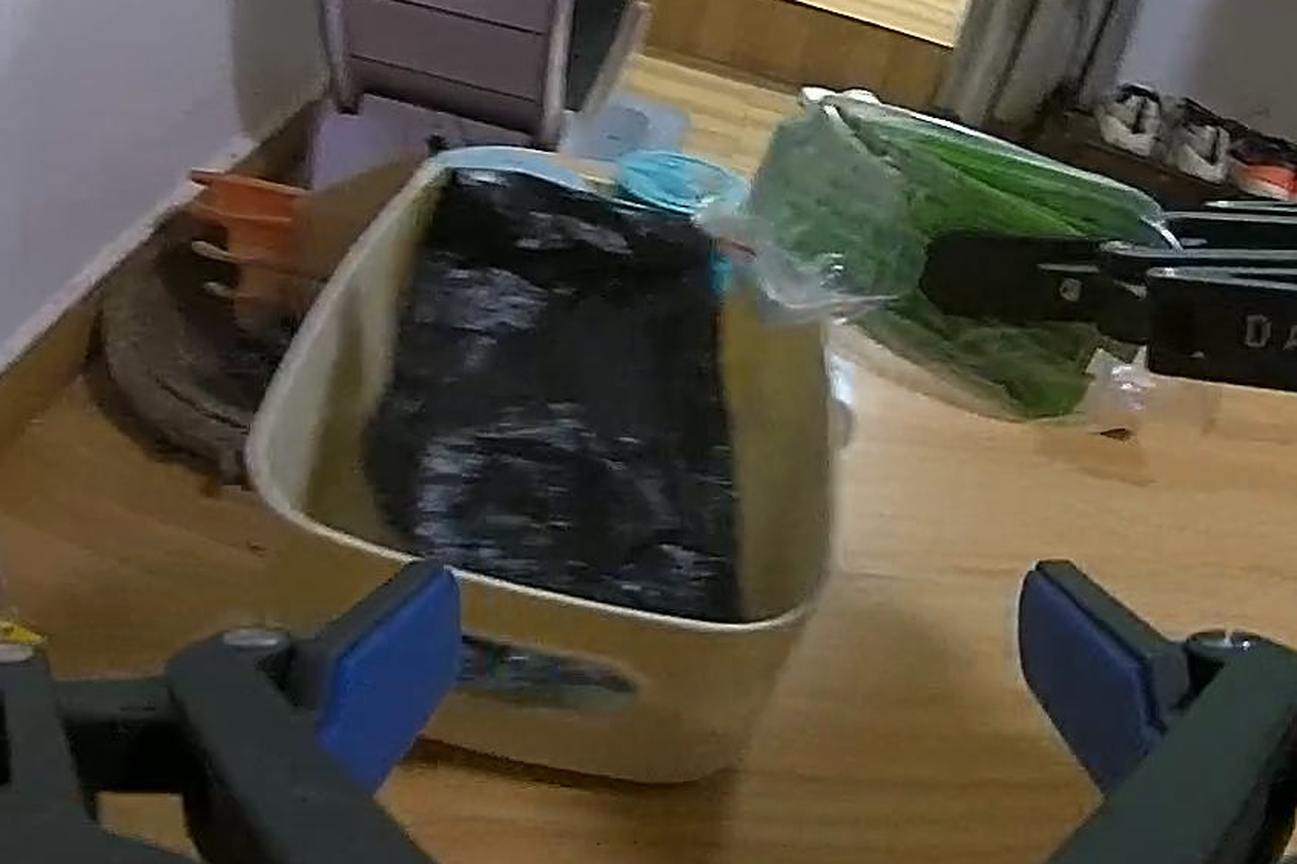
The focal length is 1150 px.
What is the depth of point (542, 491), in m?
0.269
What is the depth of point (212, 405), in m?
1.016
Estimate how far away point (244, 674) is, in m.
0.094
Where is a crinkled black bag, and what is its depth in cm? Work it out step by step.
Pixel: (547, 442)
Opposite edges: (397, 352), (728, 424)
Size in the image = √((728 − 397)² + (424 − 352)²) = 339 px
Actual size ≈ 9.0 cm
Distance = focal length × actual size / size in the image = 1150 × 9.0 / 339 = 30.5 cm
